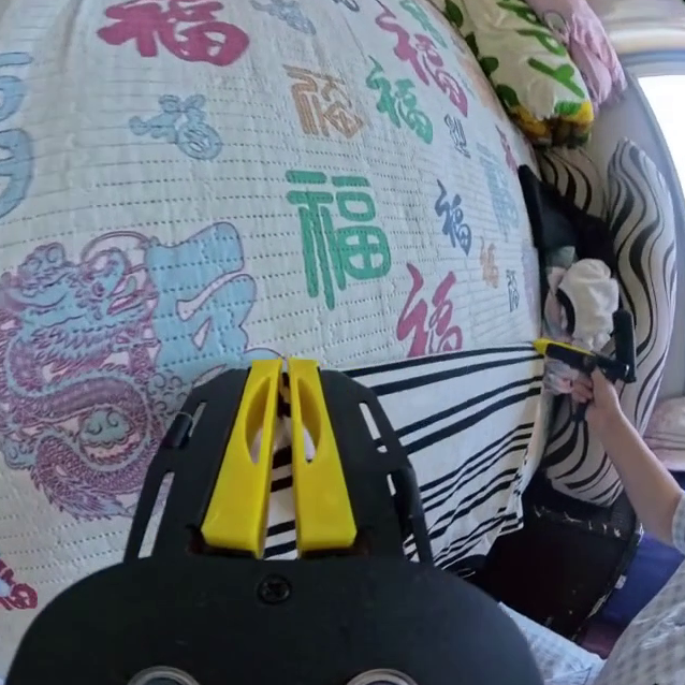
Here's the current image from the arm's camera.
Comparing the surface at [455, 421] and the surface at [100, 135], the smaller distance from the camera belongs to the surface at [100, 135].
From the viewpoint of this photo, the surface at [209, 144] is 5.5 inches away.
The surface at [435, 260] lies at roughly 10.5 inches from the camera.
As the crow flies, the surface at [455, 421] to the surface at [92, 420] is 11.8 inches.
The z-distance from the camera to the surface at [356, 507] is 2.6 inches.
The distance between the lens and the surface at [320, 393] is 4.0 inches.
